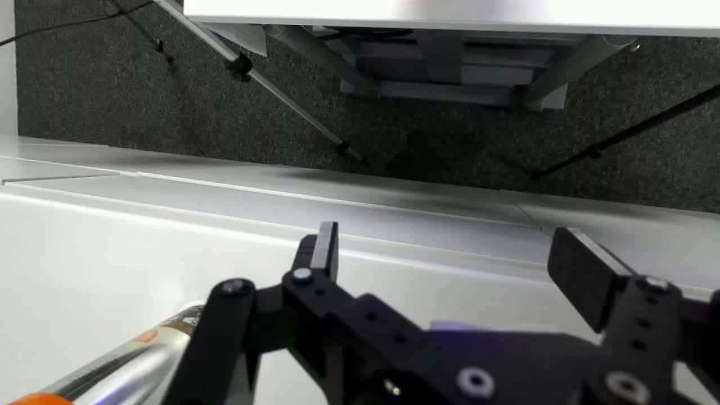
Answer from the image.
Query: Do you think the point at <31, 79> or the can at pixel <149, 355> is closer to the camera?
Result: The can at pixel <149, 355>
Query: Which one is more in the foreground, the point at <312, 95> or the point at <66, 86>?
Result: The point at <312, 95>
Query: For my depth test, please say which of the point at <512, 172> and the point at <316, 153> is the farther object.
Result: The point at <316, 153>
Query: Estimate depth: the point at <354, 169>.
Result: 1179 mm
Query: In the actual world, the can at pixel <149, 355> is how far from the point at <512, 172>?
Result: 992 mm
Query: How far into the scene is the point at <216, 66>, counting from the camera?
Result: 1276 mm
